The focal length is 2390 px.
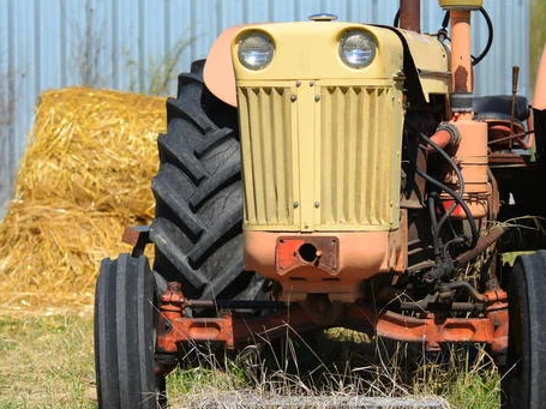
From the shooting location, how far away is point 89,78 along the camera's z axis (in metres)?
21.7

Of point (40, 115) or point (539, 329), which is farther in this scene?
point (40, 115)

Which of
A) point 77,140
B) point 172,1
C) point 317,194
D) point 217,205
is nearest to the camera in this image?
point 317,194

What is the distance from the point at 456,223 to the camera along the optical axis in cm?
964

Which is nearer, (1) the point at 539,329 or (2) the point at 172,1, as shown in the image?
(1) the point at 539,329

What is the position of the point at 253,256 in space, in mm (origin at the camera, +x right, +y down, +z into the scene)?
(-62, 167, 7757)

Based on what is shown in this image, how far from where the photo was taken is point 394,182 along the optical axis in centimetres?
784

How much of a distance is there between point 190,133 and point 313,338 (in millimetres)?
1550

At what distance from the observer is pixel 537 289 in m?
7.97

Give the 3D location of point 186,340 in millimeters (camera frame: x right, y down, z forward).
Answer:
(-302, 474, 8372)

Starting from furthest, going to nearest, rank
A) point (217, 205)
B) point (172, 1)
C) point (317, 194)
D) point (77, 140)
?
point (172, 1) > point (77, 140) > point (217, 205) > point (317, 194)

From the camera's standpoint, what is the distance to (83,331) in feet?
43.4

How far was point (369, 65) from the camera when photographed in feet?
24.9

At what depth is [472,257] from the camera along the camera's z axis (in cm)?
921

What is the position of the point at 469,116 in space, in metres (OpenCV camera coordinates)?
(0.80, -0.36, 9.71)

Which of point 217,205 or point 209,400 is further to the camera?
point 217,205

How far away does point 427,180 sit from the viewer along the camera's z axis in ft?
28.9

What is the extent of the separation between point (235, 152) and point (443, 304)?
5.70 feet

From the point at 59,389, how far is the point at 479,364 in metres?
1.83

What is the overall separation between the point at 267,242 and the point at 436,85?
1.67 metres

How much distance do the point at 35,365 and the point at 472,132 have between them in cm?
291

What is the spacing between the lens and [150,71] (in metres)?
21.7

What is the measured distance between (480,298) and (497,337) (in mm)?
196
